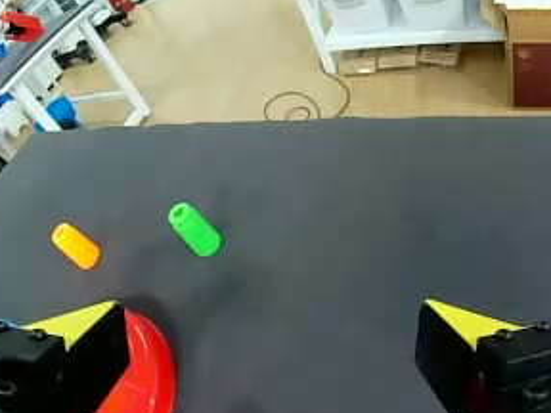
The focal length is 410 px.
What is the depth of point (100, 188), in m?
0.526
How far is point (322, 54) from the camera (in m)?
1.756
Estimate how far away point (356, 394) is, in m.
0.242
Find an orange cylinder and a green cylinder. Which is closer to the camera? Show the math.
Orange cylinder: at (71, 241), depth ≈ 41.0 cm
Green cylinder: at (186, 218), depth ≈ 34.7 cm
Comparison: 34.7 < 41.0
Closer to the camera: green cylinder
